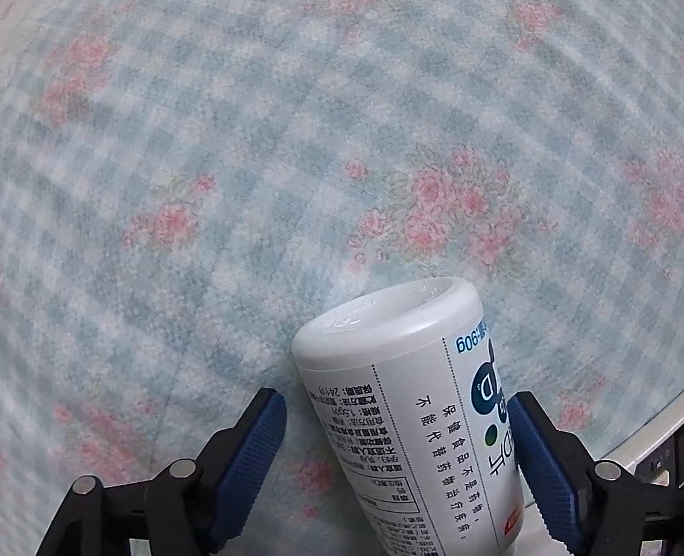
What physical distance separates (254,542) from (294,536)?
0.017m

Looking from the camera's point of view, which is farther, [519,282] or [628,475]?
[519,282]

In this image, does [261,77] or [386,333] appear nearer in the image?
[386,333]

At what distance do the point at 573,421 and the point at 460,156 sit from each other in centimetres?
10.7

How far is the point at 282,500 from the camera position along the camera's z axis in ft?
0.376

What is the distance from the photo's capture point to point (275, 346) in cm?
11.3

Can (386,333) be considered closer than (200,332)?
Yes

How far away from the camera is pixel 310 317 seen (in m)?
0.113

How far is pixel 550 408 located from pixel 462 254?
0.217 feet

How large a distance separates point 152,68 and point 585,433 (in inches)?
8.61

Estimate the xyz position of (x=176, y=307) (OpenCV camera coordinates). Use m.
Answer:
(-0.054, 0.009, 0.113)

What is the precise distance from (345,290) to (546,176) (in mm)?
79

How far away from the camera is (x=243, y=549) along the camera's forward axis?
11.6 centimetres

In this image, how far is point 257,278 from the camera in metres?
0.113

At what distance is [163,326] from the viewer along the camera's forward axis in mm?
113

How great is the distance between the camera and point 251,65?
0.112m

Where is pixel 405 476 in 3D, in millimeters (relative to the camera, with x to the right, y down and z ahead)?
(13, 43, 72)

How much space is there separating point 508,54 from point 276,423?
0.151 m

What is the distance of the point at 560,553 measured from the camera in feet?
0.333

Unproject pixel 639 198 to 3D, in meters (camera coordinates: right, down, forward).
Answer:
(0.117, -0.035, 0.112)

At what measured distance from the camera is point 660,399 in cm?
11.4
